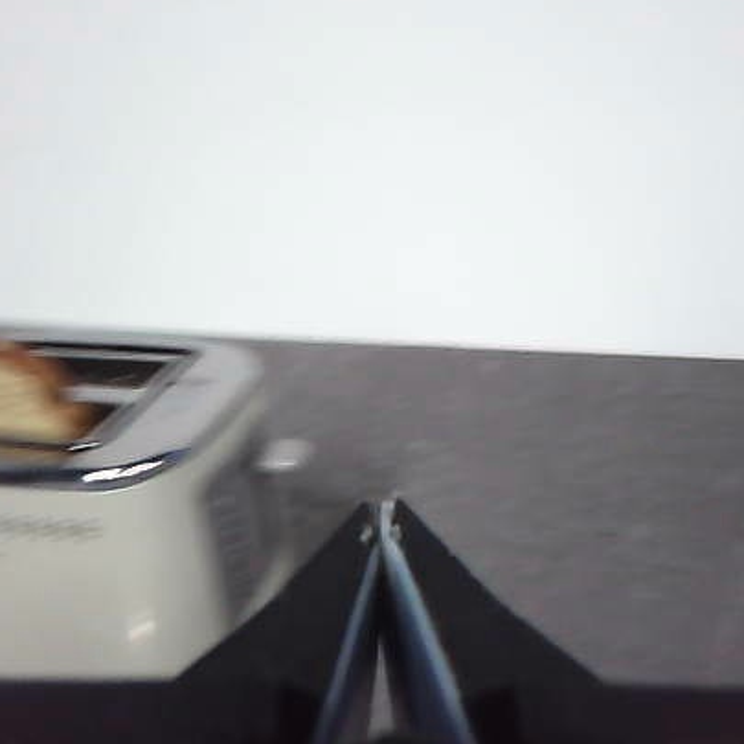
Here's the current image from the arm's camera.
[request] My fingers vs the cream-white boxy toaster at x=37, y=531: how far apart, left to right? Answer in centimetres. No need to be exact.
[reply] 18 centimetres to the left
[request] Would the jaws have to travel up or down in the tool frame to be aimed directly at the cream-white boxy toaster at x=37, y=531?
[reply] down
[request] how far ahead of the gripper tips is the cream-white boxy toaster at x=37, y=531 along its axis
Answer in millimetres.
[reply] 269 millimetres
